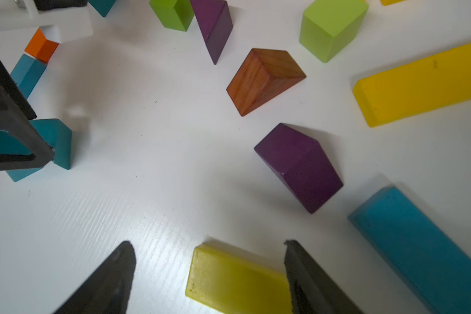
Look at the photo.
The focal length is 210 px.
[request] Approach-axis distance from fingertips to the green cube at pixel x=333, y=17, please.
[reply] About 102 millimeters, forward only.
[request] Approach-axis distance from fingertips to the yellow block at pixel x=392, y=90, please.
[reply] About 72 millimeters, forward only.
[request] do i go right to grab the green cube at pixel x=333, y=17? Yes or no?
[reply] yes
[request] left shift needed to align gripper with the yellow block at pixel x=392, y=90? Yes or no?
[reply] no
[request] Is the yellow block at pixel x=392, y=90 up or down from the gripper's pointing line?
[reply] It's up.
